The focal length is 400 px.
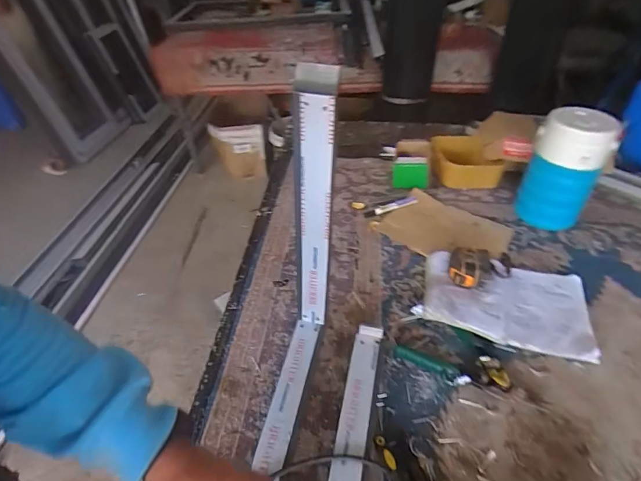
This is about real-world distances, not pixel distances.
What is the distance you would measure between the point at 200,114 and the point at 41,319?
2306 millimetres

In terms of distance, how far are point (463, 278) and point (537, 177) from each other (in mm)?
328

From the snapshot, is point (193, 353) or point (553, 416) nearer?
point (553, 416)

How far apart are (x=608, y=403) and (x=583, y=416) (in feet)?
0.16

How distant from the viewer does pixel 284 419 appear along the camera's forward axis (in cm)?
56.9

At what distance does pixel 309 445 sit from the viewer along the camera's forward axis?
57.3 cm

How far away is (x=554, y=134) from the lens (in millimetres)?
809

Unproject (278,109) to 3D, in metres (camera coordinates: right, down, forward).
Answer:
(-0.250, -0.788, 2.396)

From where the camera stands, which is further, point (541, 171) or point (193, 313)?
point (193, 313)

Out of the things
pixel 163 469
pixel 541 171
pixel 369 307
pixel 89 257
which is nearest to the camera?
pixel 163 469

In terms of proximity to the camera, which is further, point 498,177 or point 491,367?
point 498,177

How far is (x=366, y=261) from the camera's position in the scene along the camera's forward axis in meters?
0.85

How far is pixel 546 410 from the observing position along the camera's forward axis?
0.60 meters

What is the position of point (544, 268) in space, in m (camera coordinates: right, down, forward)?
(0.468, 0.060, 0.830)

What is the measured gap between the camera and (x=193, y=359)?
155.9cm

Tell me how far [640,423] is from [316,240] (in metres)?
0.55

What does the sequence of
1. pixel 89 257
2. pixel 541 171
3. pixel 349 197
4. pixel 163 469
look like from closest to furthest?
pixel 163 469, pixel 541 171, pixel 349 197, pixel 89 257

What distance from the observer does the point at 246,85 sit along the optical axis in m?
2.03

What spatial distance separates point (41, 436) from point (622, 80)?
2102 mm

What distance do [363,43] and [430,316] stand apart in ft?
5.30

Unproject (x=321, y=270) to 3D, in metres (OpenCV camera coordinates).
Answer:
(0.002, 0.045, 0.609)

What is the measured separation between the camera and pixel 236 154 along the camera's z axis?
2.36 metres

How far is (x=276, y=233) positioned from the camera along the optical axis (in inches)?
36.48
